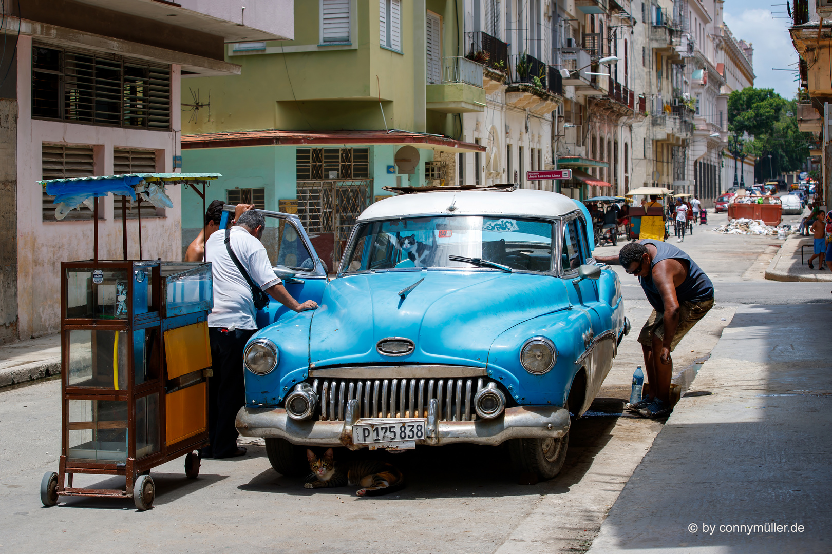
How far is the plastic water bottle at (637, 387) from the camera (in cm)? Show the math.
Endpoints: (639, 366), (634, 403)
True size ~ 31.4 cm
Size in the image = sqrt((639 - 634)**2 + (403 - 366)**2) = 37 px
Focal length ~ 930 px
Distance from the camera = focal length * true size / size in the image = 930 * 31.4 / 37 = 789.2 cm
